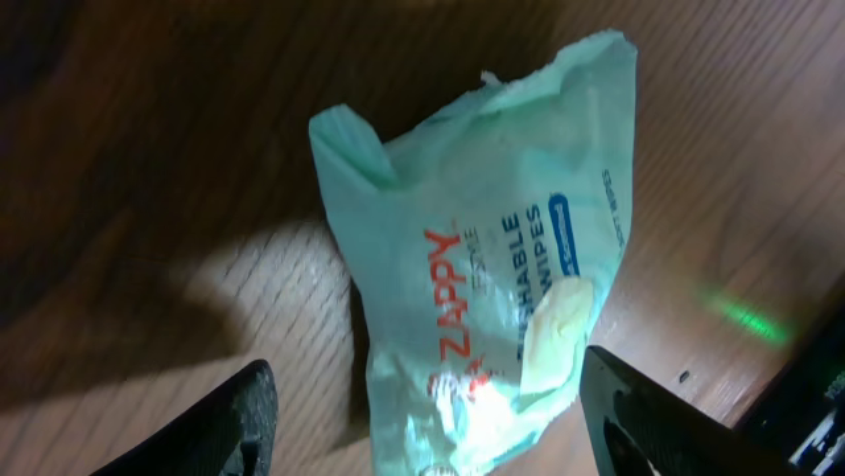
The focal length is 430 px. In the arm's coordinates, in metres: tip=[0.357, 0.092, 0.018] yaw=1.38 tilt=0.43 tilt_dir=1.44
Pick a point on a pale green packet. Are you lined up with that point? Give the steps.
Pale green packet: at (479, 206)
Where the gripper would land: (417, 393)
Offset right in the image: about 0.012 m
Offset up in the image: about 0.042 m
Image right, in the arm's axes = (cos(yaw), sin(yaw)) = (cos(1.38), sin(1.38)) = (0.190, 0.982)
Image up, in the arm's axes = (-sin(yaw), cos(yaw)) = (-0.982, 0.190)
Move = offset right * image right + offset up * image up = 0.012 * (0.190, 0.982) + 0.042 * (-0.982, 0.190) = (-0.039, 0.020) m
Goal = tip + move = (0.357, 0.092) + (-0.039, 0.020) = (0.318, 0.112) m
Distance to move = sqrt((-0.039)^2 + 0.020^2) = 0.044 m
Lined up (within 0.02 m)? 0.044 >= 0.02, so no
